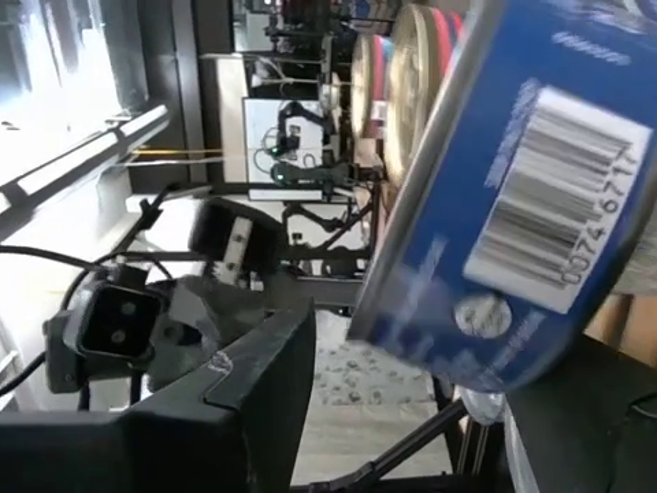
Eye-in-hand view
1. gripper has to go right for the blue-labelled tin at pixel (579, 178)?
yes
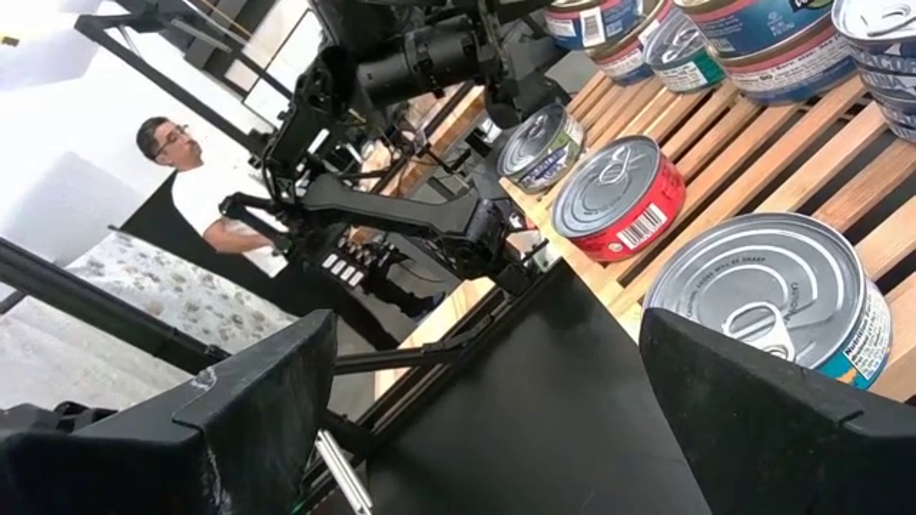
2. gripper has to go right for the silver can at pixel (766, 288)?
yes
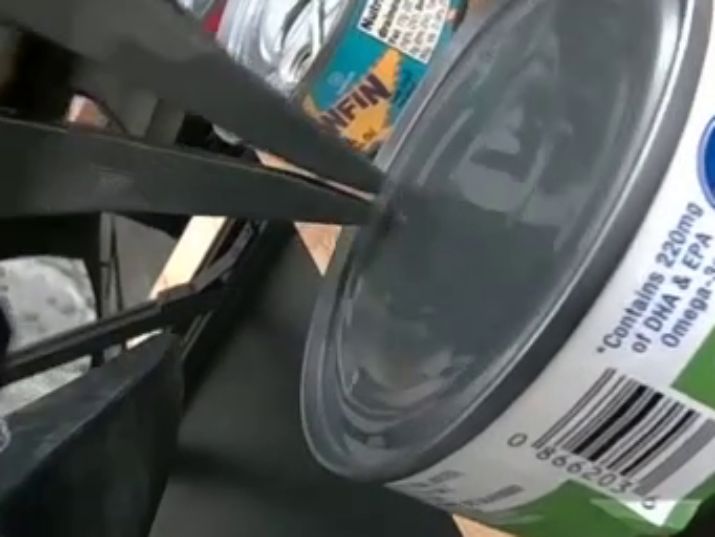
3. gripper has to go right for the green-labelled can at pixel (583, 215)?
yes
